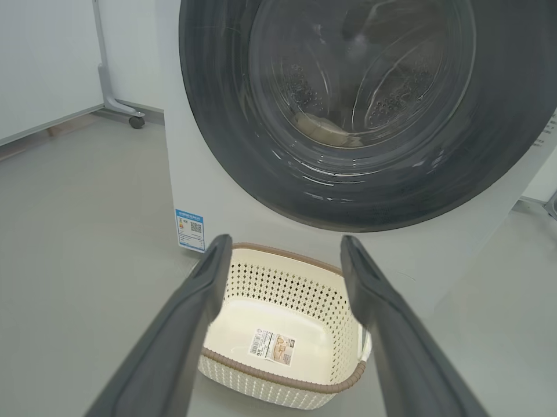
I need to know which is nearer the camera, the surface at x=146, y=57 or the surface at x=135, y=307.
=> Of the surface at x=146, y=57 and the surface at x=135, y=307, nearest the camera position is the surface at x=135, y=307.
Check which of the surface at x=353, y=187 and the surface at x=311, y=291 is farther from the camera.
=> Of the surface at x=353, y=187 and the surface at x=311, y=291, the one farther from the camera is the surface at x=311, y=291.
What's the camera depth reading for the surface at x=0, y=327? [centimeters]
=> Measured from the camera, the surface at x=0, y=327 is 50.9 centimetres away.
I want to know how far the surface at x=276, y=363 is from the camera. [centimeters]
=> Along the camera's viewing axis, the surface at x=276, y=363 is 51.4 centimetres out.
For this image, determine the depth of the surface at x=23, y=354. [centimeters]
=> The camera's distance to the surface at x=23, y=354 comes out to 48.1 centimetres.
